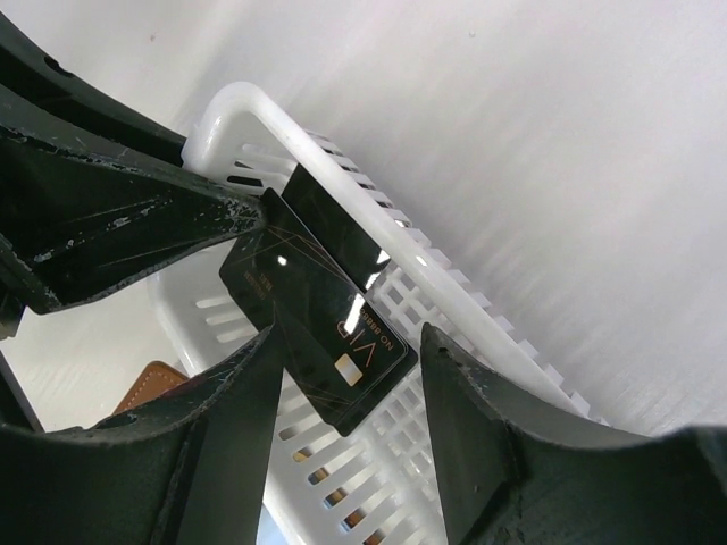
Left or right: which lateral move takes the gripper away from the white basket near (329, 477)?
right
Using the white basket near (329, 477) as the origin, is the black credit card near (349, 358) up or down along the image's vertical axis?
up
